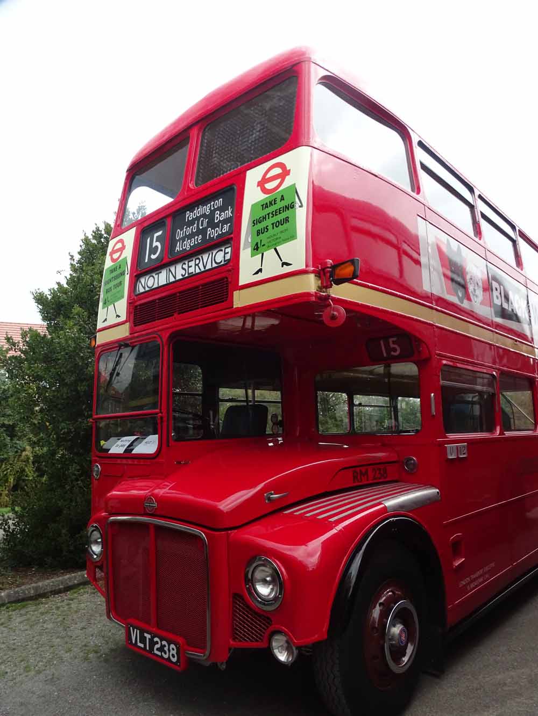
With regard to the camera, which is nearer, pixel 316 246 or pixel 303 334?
pixel 316 246

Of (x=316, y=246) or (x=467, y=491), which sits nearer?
(x=316, y=246)

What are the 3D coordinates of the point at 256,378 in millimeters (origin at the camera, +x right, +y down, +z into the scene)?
(-100, 170, 4539)

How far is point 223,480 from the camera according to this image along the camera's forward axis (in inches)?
131

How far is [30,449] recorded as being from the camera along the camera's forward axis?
883cm

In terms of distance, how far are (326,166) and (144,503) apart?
2.41 metres

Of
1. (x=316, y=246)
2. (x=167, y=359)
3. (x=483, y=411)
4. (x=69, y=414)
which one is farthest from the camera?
(x=69, y=414)

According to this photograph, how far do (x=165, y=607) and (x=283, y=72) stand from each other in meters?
3.56

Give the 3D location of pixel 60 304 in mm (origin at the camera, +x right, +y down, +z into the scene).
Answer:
(-3043, -777, 7984)

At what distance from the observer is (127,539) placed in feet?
11.4

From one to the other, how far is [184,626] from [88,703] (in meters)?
0.94

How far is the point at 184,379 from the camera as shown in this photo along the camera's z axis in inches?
162

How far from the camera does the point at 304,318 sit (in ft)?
12.7

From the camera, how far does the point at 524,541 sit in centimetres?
523

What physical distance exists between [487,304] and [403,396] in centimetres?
162

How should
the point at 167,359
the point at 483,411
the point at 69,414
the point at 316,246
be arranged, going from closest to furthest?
the point at 316,246, the point at 167,359, the point at 483,411, the point at 69,414

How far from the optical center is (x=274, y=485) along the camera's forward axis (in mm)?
3205

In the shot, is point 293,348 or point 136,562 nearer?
point 136,562

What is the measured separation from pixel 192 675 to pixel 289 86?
4057mm

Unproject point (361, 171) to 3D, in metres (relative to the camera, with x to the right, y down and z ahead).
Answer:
(0.63, -1.28, 3.75)

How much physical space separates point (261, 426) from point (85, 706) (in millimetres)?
2231

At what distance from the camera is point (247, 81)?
4.04 meters

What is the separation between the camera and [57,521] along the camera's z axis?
6.62 m
